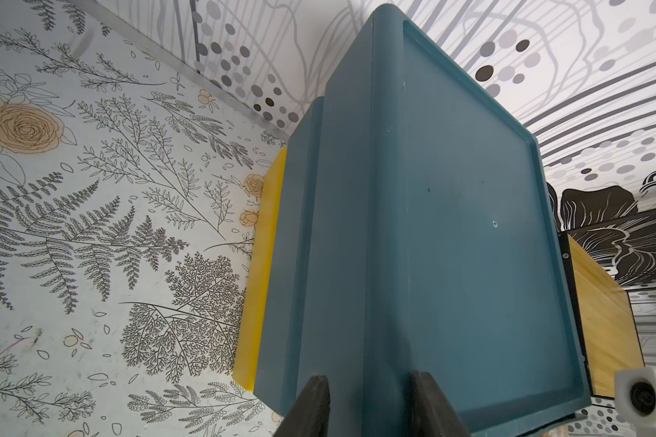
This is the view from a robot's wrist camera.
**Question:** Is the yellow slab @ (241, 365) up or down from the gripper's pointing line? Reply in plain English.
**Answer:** The gripper should go down.

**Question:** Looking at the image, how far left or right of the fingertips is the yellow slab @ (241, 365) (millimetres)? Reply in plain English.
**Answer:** Should be 105 mm to the left.

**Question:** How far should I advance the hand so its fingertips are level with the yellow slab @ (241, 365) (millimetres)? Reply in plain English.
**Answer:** I'd say 91 mm.

